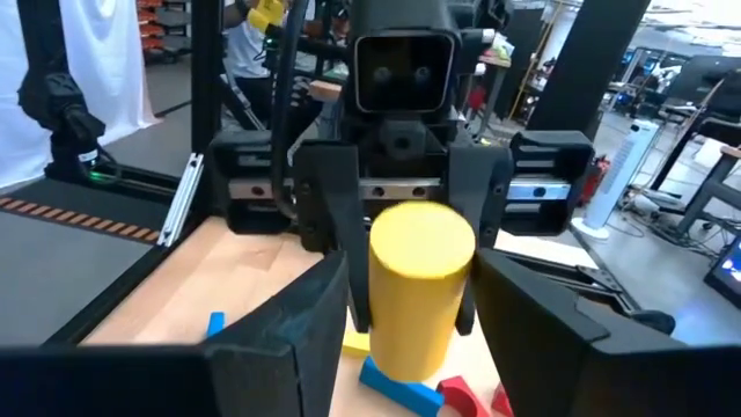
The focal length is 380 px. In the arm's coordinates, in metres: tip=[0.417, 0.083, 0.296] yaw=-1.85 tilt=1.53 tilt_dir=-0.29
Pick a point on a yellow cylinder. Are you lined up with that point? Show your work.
Yellow cylinder: pixel (423, 239)
Where the gripper would land if lowered straight down: (405, 272)
Gap right in the image ≈ 0.003 m
Gap up in the image ≈ 0.001 m
Image right, in the arm's axes = (cos(yaw), sin(yaw)) = (cos(-1.85), sin(-1.85)) = (-0.276, -0.961)
Image up, in the arm's axes = (-sin(yaw), cos(yaw)) = (0.961, -0.276)
Move = gap right · image right + gap up · image up = 0.003 · (-0.276, -0.961) + 0.001 · (0.961, -0.276) = (0.000, -0.003) m
New position = tip + move = (0.417, 0.083) + (0.000, -0.003) = (0.417, 0.080) m
Length of the move = √(0.000² + (-0.003)²) = 0.003 m
Lined up (within 0.02 m)? 0.003 < 0.02, so yes
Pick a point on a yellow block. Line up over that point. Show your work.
Yellow block: pixel (356, 342)
Where the gripper would land if lowered straight down: (405, 272)
Gap right in the image ≈ 0.029 m (measured parallel to the ground, though from here the point appears left of the landing spot)
Gap up in the image ≈ 0.256 m (measured parallel to the ground, though from here the point appears below the landing spot)
Image right, in the arm's axes = (cos(yaw), sin(yaw)) = (cos(-1.85), sin(-1.85)) = (-0.276, -0.961)
Image up, in the arm's axes = (-sin(yaw), cos(yaw)) = (0.961, -0.276)
Move = gap right · image right + gap up · image up = 0.029 · (-0.276, -0.961) + 0.256 · (0.961, -0.276) = (0.238, -0.099) m
New position = tip + move = (0.417, 0.083) + (0.238, -0.099) = (0.655, -0.016) m
Length of the move = √(0.238² + (-0.099)²) = 0.258 m
Lined up before moving (within 0.02 m)? 0.258 ≥ 0.02, so no
